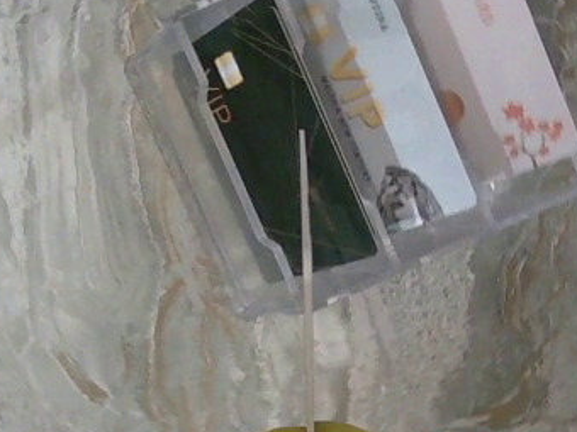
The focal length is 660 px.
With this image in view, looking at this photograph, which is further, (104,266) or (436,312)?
(436,312)

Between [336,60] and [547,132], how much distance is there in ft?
0.231

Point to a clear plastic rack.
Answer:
(196,156)

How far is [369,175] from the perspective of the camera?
210mm

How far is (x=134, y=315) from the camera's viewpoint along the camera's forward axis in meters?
0.245

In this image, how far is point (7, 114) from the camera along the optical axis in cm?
23.6

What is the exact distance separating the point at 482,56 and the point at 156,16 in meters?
0.119

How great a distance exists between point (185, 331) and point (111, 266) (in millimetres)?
36

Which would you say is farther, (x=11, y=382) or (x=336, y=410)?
(x=336, y=410)

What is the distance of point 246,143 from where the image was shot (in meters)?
0.217

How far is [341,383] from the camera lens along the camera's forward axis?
0.260m

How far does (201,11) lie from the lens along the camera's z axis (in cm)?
22.1

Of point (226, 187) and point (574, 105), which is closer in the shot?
point (226, 187)

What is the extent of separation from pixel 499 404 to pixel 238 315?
11.6 cm

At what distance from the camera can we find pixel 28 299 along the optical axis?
238 millimetres

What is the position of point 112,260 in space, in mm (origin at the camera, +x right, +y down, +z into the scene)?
(-64, 16, 243)

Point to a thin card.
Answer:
(306, 309)

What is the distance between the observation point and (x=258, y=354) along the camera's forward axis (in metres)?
0.254

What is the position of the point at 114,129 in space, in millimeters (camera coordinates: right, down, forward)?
(-63, -32, 243)
